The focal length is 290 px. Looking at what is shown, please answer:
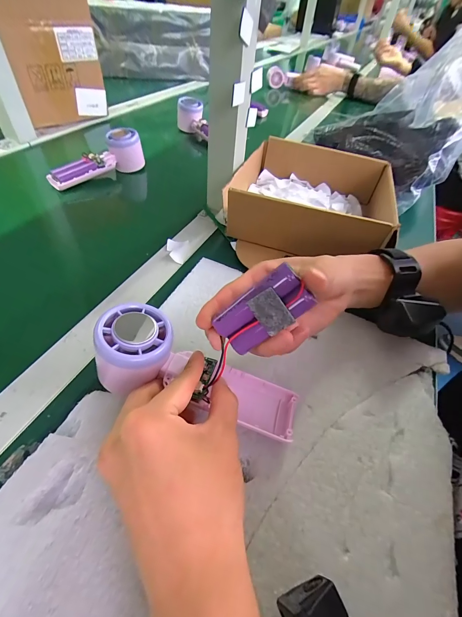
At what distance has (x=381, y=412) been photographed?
248 mm

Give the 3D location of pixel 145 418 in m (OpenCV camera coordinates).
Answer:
(-0.046, 0.059, 0.157)

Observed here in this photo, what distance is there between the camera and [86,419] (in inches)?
8.90

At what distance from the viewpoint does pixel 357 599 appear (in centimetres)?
16.9

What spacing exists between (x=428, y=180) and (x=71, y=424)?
1.883 feet

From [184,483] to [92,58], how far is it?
2.659 ft

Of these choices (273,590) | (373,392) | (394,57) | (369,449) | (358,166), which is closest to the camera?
(273,590)

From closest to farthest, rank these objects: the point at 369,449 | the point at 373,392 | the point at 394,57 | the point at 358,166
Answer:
the point at 369,449
the point at 373,392
the point at 358,166
the point at 394,57

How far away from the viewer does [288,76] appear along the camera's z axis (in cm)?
101.6

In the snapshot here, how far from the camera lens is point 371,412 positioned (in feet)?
0.813

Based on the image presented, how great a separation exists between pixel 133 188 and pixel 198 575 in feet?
1.888

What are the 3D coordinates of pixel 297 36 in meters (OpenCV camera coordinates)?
(0.406, -1.660, 1.789)

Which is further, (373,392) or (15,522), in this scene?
(373,392)

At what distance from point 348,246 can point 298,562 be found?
1.010 feet

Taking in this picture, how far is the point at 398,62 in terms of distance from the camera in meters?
1.216

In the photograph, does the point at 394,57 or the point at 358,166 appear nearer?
the point at 358,166

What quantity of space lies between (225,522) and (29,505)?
0.139 meters

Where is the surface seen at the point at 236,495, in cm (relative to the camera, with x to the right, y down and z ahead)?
(0.3, 9.4, 14.8)

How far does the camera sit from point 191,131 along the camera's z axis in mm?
673

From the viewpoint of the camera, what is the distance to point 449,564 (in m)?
0.184

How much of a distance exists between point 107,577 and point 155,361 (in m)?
0.126

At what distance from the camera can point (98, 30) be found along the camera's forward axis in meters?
0.850
